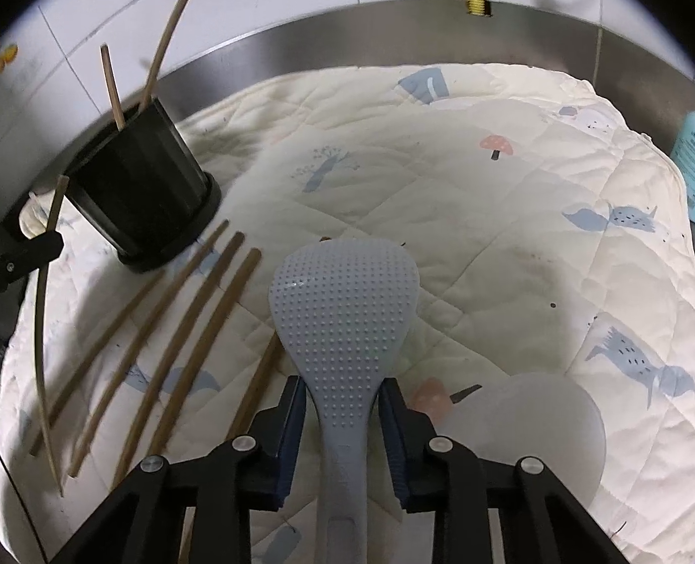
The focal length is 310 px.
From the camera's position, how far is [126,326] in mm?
187

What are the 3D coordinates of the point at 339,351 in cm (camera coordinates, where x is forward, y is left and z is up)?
(12.1, 0.3, -2.8)

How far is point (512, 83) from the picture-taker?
0.766ft

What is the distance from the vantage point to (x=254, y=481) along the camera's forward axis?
6.3 centimetres

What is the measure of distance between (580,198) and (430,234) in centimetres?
12.0

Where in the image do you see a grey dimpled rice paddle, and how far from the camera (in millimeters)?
(346, 302), 129 millimeters

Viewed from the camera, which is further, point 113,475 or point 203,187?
point 203,187

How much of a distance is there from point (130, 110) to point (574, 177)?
0.364 meters

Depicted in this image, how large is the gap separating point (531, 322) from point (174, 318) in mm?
211

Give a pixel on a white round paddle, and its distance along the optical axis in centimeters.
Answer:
[554,428], 9.5 centimeters

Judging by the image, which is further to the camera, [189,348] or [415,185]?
[415,185]

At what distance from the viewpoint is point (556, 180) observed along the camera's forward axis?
0.578 ft

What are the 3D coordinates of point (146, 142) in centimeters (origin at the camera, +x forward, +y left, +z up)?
(15.8, 13.3, 9.7)

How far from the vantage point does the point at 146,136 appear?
0.516 feet

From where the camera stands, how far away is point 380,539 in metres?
0.092

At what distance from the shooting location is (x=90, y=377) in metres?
0.168

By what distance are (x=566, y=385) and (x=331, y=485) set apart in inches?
4.37

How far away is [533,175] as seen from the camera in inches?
7.20

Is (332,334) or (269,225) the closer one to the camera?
(332,334)
